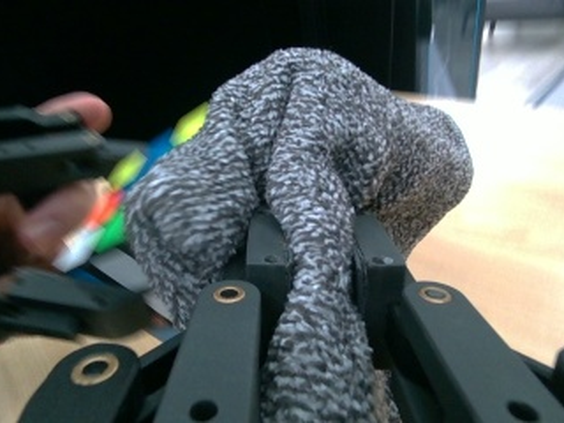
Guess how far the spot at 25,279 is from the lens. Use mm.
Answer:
112
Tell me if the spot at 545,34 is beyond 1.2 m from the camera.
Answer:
Yes.
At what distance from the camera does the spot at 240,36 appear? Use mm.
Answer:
1304
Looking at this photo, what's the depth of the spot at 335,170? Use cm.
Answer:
8.8
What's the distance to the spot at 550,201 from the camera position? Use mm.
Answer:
314
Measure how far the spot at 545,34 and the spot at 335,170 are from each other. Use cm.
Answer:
381.3
